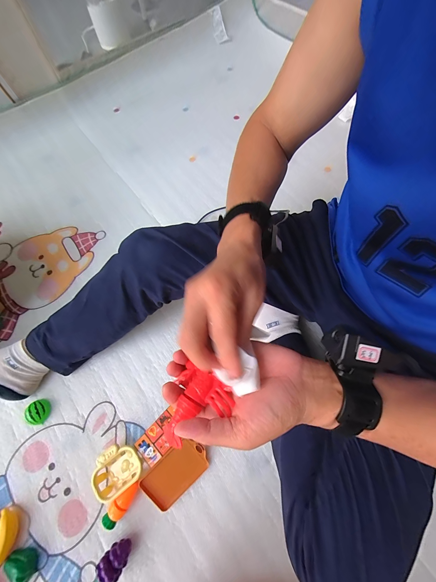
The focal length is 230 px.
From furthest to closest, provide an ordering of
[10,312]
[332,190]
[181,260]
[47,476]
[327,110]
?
[332,190]
[10,312]
[47,476]
[181,260]
[327,110]

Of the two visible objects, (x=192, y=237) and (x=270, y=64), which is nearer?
(x=192, y=237)

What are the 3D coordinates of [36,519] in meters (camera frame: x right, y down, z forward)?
(-0.352, 0.441, 0.448)

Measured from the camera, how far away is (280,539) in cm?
41.2

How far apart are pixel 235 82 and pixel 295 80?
1108 mm

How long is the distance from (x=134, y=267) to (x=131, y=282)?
0.101ft

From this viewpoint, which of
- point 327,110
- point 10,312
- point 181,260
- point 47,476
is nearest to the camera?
point 327,110

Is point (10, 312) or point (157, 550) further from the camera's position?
point (10, 312)

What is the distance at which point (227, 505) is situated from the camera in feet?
1.455

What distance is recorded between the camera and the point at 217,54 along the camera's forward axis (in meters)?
1.036

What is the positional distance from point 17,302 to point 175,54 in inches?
44.98

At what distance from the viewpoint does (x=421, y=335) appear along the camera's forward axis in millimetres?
326

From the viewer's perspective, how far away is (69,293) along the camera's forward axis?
62.9 centimetres

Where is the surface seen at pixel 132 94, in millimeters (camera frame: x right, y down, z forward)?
(-338, -779, 919)

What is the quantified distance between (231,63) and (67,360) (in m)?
1.354

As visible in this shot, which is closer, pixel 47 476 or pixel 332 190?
pixel 47 476

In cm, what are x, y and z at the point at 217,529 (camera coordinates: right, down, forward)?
(0.0, 44.3, 43.2)

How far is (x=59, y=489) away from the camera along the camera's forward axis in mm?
462

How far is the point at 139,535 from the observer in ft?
1.423

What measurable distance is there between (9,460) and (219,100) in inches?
58.14

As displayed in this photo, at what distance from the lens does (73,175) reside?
3.074 ft

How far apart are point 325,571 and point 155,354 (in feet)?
1.419

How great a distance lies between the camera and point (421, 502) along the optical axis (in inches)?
11.85
